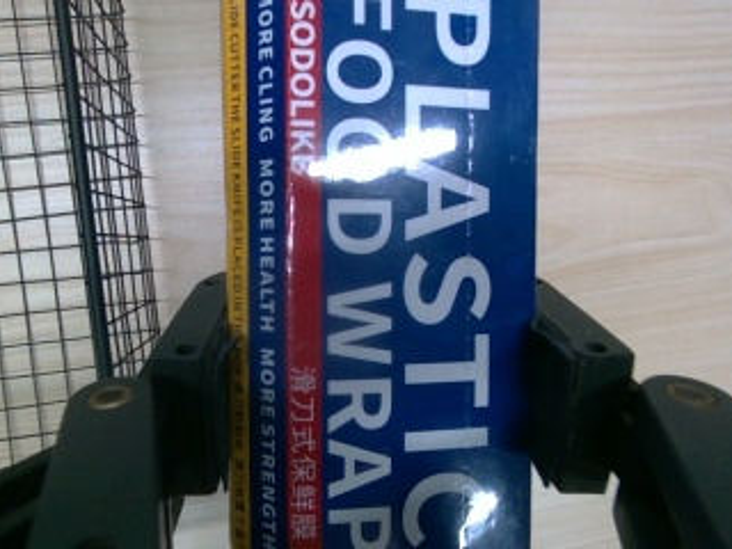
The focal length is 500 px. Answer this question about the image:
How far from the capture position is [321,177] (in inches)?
2.96

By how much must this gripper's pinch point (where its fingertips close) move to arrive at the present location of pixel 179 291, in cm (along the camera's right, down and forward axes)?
(-7.7, 0.1, 8.6)

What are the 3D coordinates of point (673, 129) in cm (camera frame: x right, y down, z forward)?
(14.0, -6.7, 24.1)

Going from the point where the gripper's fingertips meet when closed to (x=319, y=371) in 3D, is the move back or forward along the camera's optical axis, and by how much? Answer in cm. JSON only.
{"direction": "back", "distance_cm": 3.7}

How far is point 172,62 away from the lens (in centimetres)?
19.1

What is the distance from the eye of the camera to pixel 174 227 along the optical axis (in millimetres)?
196

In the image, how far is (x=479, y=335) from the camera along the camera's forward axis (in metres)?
0.08

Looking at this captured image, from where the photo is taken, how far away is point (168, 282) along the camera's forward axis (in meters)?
0.20

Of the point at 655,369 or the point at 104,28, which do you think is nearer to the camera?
the point at 104,28

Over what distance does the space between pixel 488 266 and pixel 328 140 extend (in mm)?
32

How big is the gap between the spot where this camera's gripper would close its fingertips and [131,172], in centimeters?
13.1

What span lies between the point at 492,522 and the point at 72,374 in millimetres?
183

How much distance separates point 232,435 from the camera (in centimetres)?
7.7

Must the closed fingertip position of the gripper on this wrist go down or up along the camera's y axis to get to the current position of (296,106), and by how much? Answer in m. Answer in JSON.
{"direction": "up", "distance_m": 0.032}

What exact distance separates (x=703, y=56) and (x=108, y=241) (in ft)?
0.91

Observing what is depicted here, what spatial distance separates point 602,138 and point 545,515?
17.7 centimetres

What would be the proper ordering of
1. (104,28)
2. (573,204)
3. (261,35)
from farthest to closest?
(573,204), (104,28), (261,35)

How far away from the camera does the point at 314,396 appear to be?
0.250 feet

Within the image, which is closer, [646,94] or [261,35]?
[261,35]

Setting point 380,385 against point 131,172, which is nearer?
point 380,385

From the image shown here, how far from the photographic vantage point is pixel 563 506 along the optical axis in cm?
24.4

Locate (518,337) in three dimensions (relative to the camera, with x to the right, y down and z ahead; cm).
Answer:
(2.5, 1.0, 8.4)

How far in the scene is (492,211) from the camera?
82 mm

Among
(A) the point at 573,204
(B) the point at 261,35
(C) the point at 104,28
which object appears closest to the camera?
(B) the point at 261,35

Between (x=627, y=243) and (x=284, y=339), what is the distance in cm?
21.3

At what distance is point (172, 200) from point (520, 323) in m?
0.16

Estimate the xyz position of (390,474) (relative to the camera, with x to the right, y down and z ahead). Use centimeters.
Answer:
(0.4, 3.2, 7.9)
